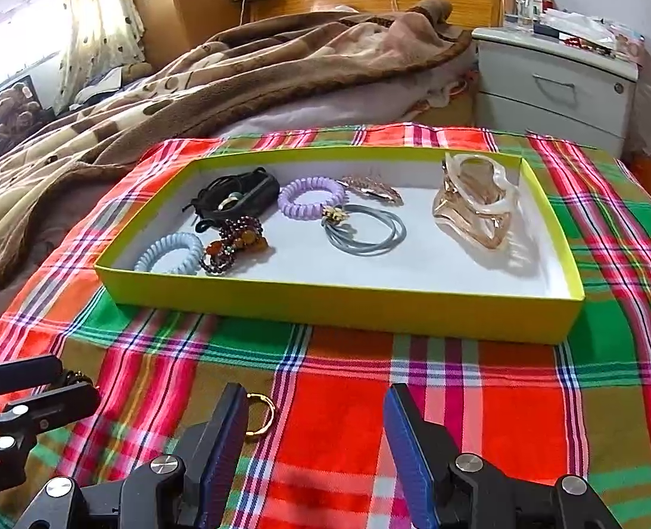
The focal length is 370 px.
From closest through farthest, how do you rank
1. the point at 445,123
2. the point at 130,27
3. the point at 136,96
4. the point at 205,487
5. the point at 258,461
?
the point at 205,487 < the point at 258,461 < the point at 445,123 < the point at 136,96 < the point at 130,27

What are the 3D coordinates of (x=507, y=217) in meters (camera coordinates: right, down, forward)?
(0.103, -0.028, 0.189)

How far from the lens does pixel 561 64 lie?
58.7cm

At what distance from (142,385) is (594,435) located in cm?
22.4

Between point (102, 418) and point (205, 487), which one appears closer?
point (205, 487)

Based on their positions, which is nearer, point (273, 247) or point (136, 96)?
point (273, 247)

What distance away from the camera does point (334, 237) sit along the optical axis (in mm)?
236

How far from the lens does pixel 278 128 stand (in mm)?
560

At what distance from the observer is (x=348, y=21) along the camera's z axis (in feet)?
3.310

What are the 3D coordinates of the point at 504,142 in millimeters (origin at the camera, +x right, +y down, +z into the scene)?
(181, -128, 327)

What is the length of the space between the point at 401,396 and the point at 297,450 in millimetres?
59

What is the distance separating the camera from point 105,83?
1.819 m

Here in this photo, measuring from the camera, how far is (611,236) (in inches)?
8.22

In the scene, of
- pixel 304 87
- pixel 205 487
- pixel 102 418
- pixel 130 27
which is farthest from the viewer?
pixel 130 27

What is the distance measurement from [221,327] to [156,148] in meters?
0.341

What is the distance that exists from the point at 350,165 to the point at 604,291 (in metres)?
0.204

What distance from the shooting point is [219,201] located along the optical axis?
0.288 meters

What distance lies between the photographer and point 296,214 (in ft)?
0.841

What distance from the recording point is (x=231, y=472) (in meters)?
0.086

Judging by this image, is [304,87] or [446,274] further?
[304,87]

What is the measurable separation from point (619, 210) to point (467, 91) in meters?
0.714

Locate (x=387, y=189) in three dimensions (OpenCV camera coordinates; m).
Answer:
(0.046, -0.057, 0.268)

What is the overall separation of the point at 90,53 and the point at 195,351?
2608mm
